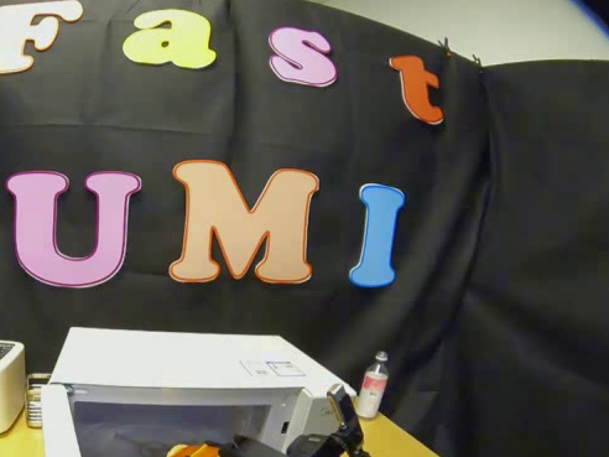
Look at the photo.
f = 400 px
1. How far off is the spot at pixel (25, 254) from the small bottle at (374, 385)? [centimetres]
86.8 cm
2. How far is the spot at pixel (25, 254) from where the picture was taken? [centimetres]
69.6 cm
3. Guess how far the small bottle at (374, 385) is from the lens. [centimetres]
85.6 cm
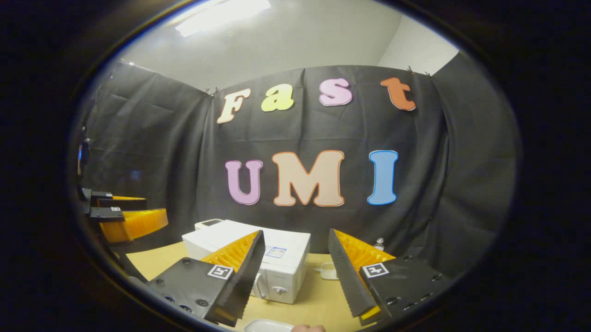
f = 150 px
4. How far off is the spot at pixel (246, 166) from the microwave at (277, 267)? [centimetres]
65.2 cm
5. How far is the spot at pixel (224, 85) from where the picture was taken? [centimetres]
106.3 cm
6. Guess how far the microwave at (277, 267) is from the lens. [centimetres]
29.4 cm
